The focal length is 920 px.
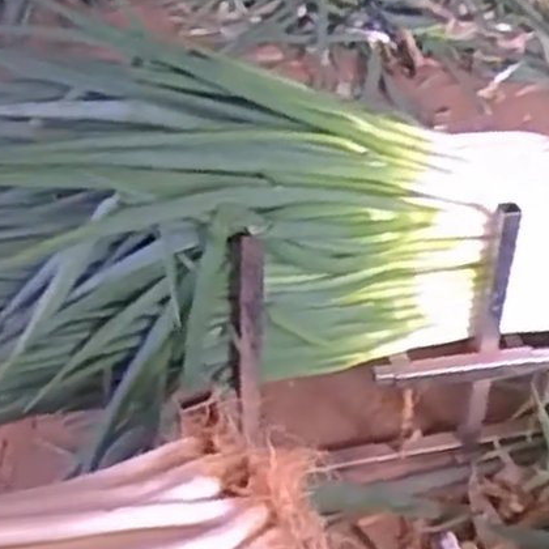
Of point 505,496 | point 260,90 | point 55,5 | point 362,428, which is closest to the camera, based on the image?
point 260,90

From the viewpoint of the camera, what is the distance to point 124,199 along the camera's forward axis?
852 millimetres

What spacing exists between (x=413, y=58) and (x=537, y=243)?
3.640 ft

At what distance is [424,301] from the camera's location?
1.117 m

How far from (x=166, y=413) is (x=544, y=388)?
0.511 metres

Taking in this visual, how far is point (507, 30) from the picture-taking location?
7.295 feet

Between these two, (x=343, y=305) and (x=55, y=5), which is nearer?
(x=343, y=305)

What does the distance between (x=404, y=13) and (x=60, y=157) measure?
154.5 centimetres

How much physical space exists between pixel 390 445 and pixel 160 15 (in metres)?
1.363

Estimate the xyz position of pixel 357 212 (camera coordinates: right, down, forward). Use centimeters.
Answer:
(8.9, -6.7, 98.3)

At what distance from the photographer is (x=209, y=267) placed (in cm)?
95.1

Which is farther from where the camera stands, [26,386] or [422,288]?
[422,288]

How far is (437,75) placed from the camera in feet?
7.099

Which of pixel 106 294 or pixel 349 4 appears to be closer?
pixel 106 294

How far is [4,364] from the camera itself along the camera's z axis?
3.054 ft

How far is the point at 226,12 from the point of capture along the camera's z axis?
2.211 meters

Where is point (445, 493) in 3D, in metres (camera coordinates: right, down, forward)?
(0.223, 0.284, 1.221)

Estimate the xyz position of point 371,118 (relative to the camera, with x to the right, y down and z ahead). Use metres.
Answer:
(0.120, -0.192, 1.113)

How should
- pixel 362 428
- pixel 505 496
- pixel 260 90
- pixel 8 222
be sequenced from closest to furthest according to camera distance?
pixel 8 222 < pixel 260 90 < pixel 505 496 < pixel 362 428

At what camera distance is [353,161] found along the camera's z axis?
40.17 inches

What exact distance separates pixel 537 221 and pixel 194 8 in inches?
51.00

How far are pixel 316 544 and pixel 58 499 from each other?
22.2cm

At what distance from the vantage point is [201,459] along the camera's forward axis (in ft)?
2.724
